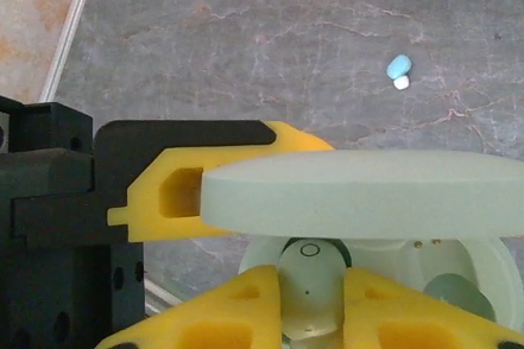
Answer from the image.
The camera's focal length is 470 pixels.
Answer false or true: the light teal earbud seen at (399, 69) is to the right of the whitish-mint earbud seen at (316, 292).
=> true
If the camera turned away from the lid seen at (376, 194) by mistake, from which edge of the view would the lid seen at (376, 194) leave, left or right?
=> right
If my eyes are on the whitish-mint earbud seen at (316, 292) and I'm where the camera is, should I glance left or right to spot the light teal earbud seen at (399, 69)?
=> right
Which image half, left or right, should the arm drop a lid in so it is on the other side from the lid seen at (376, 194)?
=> left
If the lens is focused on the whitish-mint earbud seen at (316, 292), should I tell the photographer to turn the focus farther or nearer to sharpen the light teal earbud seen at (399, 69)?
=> farther
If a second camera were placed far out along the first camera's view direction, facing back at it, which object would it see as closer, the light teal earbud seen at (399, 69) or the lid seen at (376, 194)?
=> the light teal earbud
